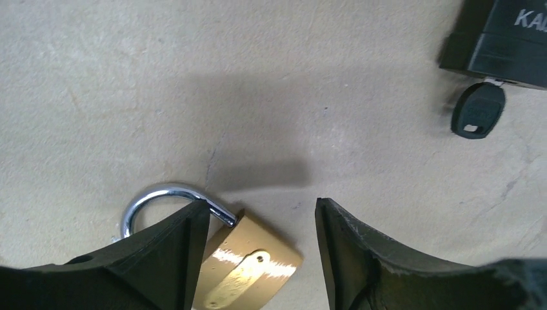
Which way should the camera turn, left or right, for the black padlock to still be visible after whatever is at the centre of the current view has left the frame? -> Right.
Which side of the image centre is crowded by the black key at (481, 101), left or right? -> Right.
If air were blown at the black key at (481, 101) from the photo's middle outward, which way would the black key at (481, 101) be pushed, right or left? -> Right.
